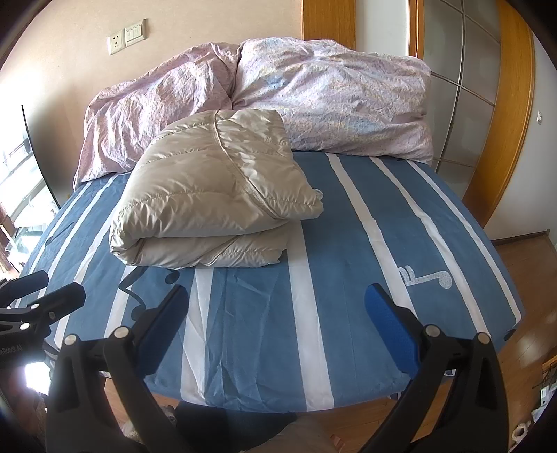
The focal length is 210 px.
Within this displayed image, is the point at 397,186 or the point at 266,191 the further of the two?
the point at 397,186

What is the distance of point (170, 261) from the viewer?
24.9 centimetres

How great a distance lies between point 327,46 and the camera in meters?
0.381

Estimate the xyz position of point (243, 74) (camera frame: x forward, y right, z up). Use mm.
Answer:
(457, -91, 406)

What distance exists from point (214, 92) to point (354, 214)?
1.480 ft

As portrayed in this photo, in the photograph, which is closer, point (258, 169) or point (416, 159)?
point (258, 169)

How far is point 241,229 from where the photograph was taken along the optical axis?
0.240 meters

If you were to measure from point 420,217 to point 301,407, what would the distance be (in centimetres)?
37.8

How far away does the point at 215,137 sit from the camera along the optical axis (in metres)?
0.305

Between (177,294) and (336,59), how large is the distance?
594mm

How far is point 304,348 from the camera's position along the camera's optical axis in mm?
204

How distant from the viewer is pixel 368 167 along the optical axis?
1.596 ft

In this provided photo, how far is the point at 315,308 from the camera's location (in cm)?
23.9

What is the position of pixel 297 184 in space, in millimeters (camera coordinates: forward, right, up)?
(264, 25, 53)

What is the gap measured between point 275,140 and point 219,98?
294 mm

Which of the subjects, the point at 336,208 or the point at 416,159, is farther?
the point at 416,159

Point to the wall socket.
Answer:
[116, 43]

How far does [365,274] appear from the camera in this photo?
10.64 inches
